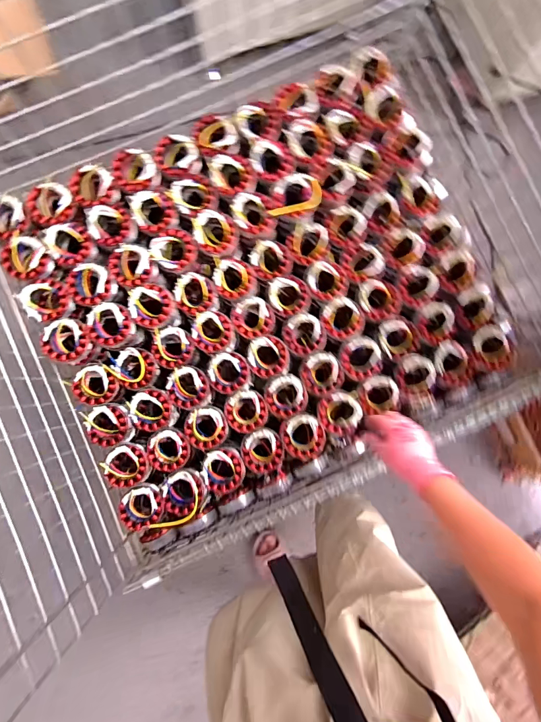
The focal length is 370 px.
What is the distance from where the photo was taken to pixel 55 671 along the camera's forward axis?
1.543ft

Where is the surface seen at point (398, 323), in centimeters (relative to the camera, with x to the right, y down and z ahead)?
(26.5, -7.7, 76.5)

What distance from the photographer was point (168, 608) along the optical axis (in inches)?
44.04

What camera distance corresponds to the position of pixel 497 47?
604 mm

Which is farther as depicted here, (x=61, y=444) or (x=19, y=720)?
(x=61, y=444)

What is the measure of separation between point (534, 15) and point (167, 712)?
1.809 metres

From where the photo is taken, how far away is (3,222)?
0.744 meters

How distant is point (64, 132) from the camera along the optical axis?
656 mm

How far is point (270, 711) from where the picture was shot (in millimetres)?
487

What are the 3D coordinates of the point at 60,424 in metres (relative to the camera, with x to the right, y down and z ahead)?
(-0.382, 0.116, 0.674)

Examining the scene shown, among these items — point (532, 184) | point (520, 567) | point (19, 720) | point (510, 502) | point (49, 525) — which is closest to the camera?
point (520, 567)

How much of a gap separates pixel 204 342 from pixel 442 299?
20.34 inches

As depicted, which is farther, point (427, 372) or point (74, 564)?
point (427, 372)

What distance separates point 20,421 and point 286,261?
57.0cm

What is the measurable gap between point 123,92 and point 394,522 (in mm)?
1340

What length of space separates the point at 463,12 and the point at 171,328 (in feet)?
2.508

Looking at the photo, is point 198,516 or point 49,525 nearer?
point 49,525

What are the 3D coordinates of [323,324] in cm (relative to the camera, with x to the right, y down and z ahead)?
(11.2, -7.8, 78.4)

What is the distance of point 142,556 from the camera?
76.2 cm

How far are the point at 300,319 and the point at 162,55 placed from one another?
0.503 meters

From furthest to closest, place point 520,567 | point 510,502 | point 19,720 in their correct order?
1. point 510,502
2. point 19,720
3. point 520,567

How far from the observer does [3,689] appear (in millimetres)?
395

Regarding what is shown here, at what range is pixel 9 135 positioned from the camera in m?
0.613
